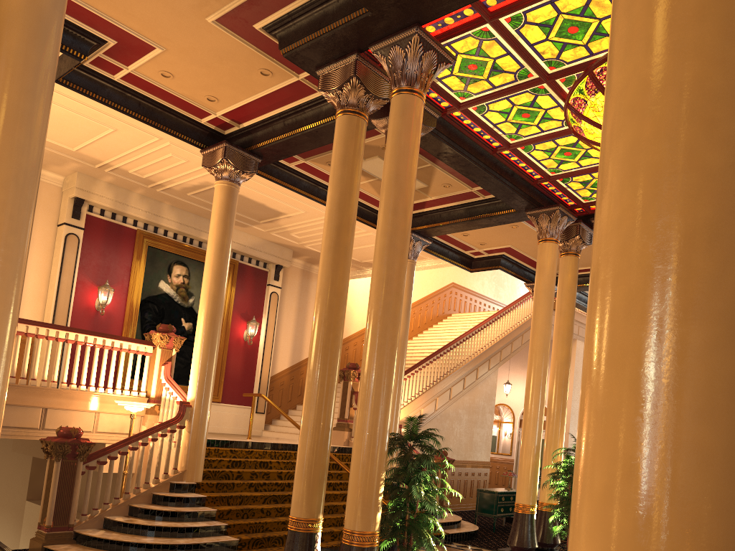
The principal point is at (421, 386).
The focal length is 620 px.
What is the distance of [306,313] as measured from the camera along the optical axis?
56.4 ft

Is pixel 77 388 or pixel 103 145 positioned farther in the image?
pixel 77 388

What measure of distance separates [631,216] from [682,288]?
160mm

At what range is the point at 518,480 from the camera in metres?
10.4

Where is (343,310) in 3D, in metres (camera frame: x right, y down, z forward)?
(-0.81, -0.83, 6.80)

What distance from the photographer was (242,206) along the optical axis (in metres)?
13.1

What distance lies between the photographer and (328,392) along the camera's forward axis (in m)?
6.67

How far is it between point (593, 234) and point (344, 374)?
1213 cm

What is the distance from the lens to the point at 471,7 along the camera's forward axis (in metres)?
6.24

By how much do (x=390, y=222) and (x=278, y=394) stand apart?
10953 millimetres

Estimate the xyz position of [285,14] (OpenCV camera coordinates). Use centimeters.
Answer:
(-145, -395, 662)

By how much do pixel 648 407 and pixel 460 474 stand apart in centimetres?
1572

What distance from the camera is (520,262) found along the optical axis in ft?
48.6

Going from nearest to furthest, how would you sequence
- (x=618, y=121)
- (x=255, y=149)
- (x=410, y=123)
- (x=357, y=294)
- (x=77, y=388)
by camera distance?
(x=618, y=121) < (x=410, y=123) < (x=255, y=149) < (x=77, y=388) < (x=357, y=294)

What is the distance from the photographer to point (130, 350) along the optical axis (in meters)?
9.58

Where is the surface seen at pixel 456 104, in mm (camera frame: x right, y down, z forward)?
(466, -3628, 8017)

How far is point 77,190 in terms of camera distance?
1193cm

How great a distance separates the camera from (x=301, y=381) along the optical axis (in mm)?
17068

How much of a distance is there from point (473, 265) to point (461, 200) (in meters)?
3.67

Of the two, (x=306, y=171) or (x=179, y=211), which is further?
(x=179, y=211)

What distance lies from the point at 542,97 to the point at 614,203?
7.51 metres

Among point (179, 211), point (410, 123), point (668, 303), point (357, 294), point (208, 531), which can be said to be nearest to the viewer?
point (668, 303)
